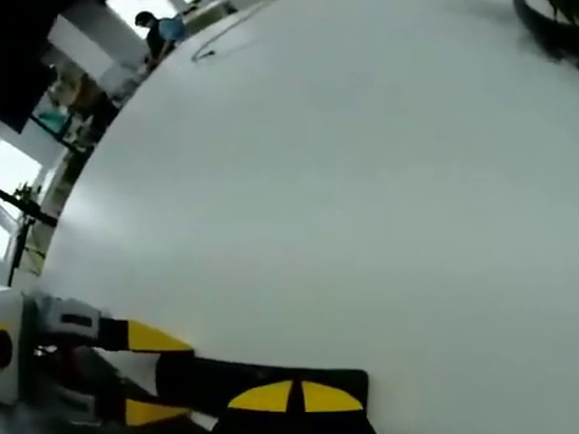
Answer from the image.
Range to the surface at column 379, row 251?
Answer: Approximately 14.8 centimetres.
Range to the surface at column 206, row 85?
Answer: Approximately 40.8 centimetres.
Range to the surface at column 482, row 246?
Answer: Approximately 12.1 centimetres.
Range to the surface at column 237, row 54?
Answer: Approximately 43.9 centimetres.
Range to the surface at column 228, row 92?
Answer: Approximately 34.6 centimetres.
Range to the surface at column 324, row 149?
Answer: Approximately 20.6 centimetres.
